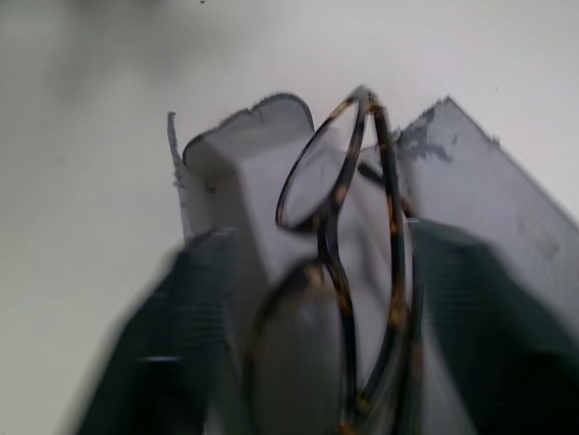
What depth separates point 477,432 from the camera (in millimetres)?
70

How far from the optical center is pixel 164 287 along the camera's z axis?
74 mm

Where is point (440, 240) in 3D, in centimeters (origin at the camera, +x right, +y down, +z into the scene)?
(3.3, 0.5, 8.6)

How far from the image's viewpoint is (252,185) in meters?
0.165

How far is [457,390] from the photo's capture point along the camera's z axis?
0.073 m

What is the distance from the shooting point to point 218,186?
0.546 ft

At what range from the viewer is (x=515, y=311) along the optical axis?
6.7 centimetres

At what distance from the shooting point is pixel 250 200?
16.2cm

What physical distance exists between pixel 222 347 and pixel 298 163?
10.2cm

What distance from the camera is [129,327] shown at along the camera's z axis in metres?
0.067

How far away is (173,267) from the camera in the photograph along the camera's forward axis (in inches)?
3.15

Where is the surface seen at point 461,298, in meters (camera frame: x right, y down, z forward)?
(0.034, 0.016, 0.077)

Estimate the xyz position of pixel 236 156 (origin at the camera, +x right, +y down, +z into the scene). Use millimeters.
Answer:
(-23, -27, 168)
